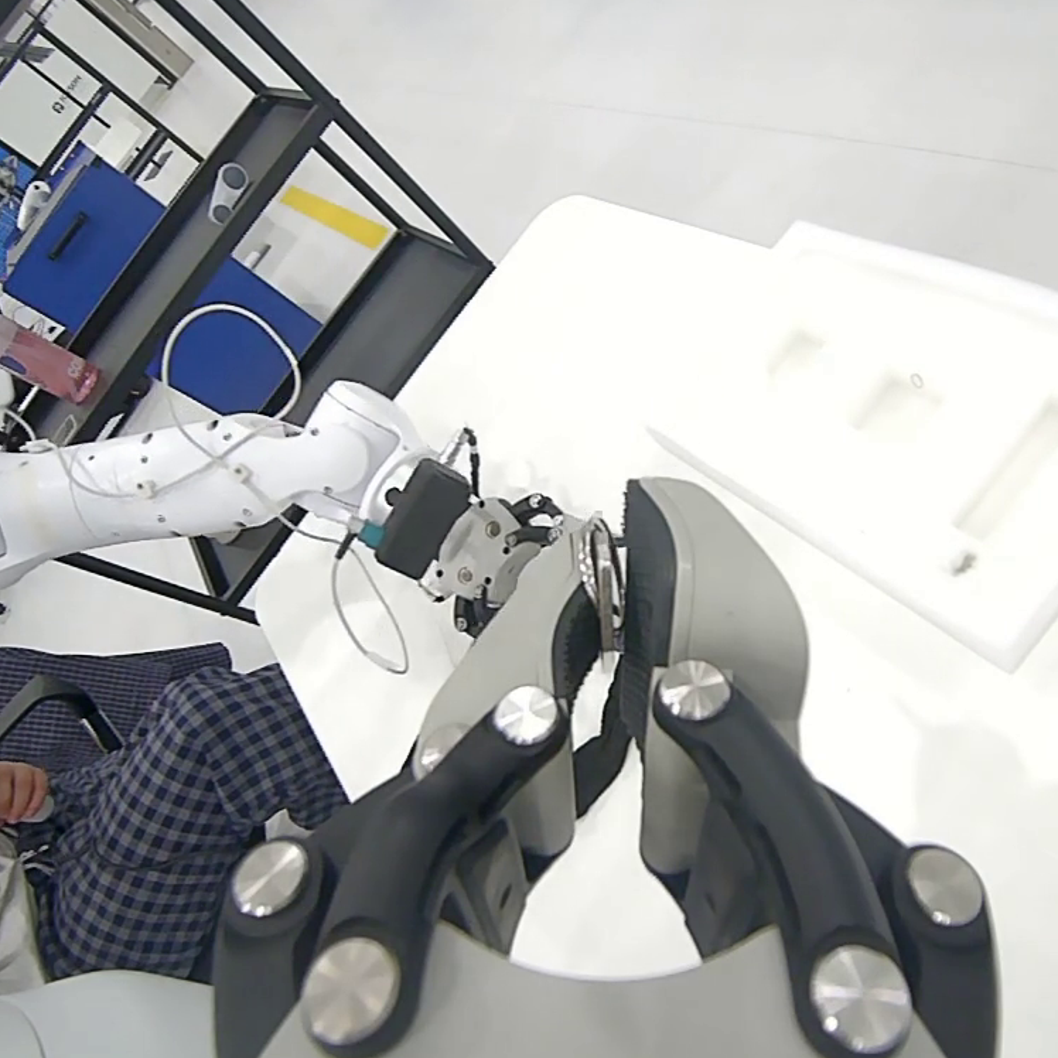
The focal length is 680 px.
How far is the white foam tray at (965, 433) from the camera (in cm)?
43.0
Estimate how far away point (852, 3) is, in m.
1.55
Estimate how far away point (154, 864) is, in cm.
70.5
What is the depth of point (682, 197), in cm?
157.2
